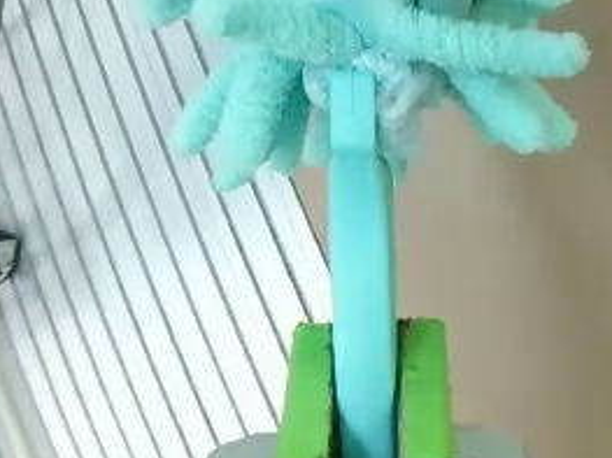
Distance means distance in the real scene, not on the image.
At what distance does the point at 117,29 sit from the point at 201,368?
0.27 metres

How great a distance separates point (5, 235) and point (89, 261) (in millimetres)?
89

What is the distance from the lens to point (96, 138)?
657 mm

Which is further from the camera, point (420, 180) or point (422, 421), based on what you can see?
point (420, 180)

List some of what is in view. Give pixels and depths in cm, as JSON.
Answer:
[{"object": "thin handle", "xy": [357, 270], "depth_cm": 11.8}]

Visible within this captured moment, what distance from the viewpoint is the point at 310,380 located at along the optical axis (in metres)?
0.13

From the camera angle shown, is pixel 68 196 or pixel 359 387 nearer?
pixel 359 387

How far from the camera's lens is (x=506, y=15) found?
0.11 metres

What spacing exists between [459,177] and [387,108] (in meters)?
0.26

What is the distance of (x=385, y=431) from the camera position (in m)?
0.12

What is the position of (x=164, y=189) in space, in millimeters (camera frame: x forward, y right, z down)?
(628, -107, -29)

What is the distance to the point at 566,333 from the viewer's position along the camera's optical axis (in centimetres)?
35.2

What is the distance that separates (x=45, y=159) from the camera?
0.69m

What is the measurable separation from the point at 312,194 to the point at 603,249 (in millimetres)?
141

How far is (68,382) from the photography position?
0.70 meters

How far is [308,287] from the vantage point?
1.877ft

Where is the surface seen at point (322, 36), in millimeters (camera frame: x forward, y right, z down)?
(107, 2, -25)

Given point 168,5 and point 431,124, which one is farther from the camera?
point 431,124
